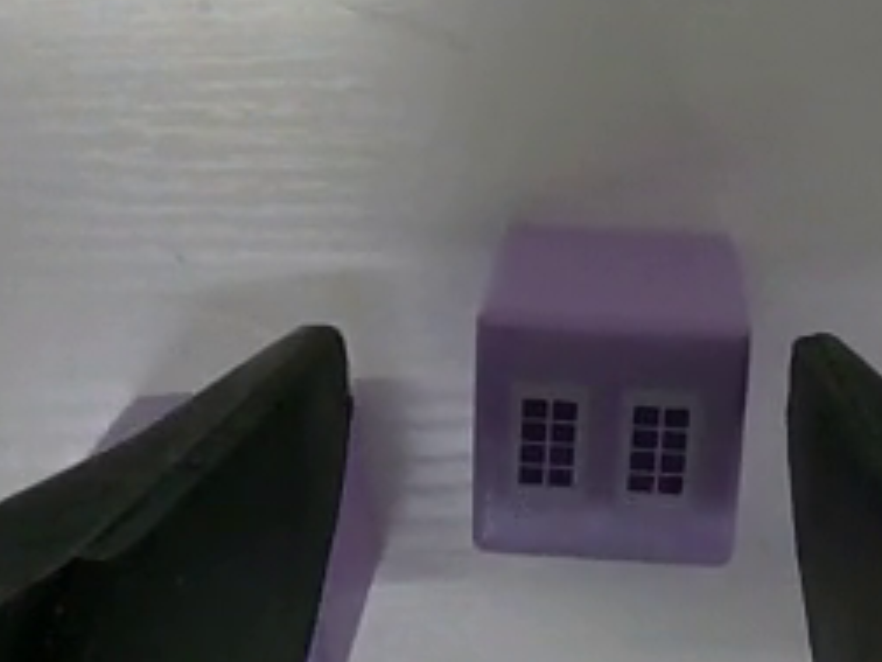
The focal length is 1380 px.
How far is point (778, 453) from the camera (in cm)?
18.3
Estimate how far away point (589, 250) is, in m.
0.17
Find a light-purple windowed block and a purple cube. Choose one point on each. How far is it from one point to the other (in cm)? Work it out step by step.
Light-purple windowed block: at (610, 334), depth ≈ 14.7 cm
Purple cube: at (362, 562), depth ≈ 18.0 cm
Gap across the image ≈ 4.7 cm
Depth gap = 18.0 - 14.7 = 3.3 cm
Total distance = √(gap across the image² + depth gap²) = √(4.7² + 3.3²) = 5.7 cm
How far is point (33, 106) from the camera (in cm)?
17.1
